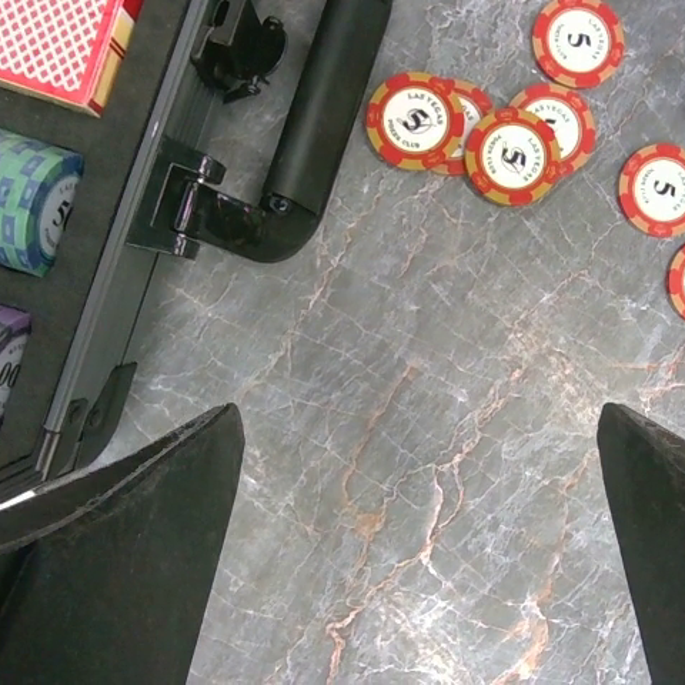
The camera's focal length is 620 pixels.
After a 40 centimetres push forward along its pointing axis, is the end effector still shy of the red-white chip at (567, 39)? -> Nope.
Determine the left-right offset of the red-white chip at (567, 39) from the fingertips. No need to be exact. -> Right by 6 centimetres.
